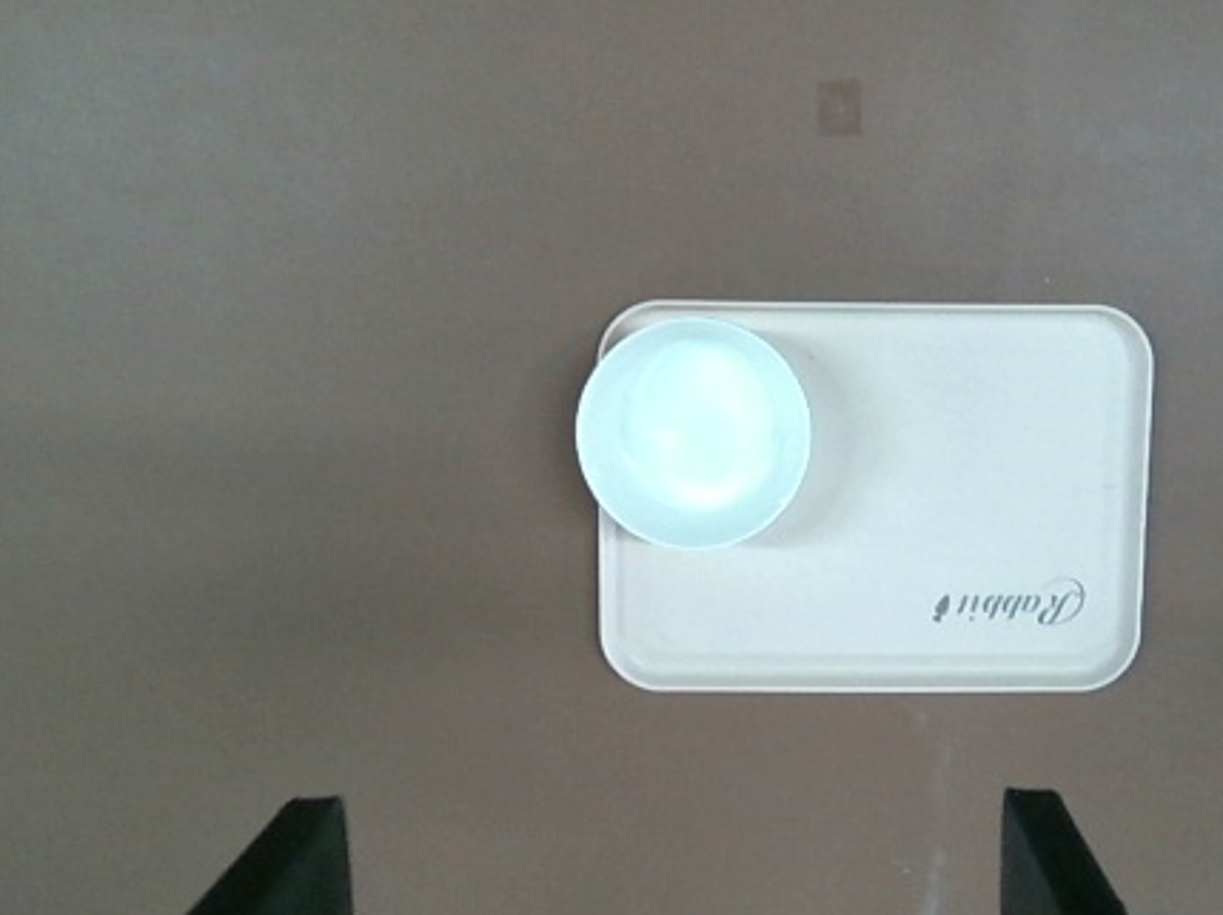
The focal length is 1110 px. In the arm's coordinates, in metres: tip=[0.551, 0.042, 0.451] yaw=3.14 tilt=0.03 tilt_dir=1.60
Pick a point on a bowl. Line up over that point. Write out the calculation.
Bowl: pixel (694, 414)
Where the gripper would land: (731, 417)
Gap right in the image ≈ -0.020 m
Gap up in the image ≈ 0.002 m
Image right, in the arm's axes = (cos(yaw), sin(yaw)) = (cos(3.14), sin(3.14)) = (-1.000, 0.002)
Image up, in the arm's axes = (-sin(yaw), cos(yaw)) = (-0.002, -1.000)
Move = gap right * image right + gap up * image up = -0.020 * (-1.000, 0.002) + 0.002 * (-0.002, -1.000) = (0.020, -0.002) m
Target = tip + move = (0.551, 0.042) + (0.020, -0.002) = (0.571, 0.040) m
Length of the move = sqrt(0.020^2 + (-0.002)^2) = 0.02010 m
Lined up to begin with (within 0.02 m)? 0.02010 >= 0.02, so no
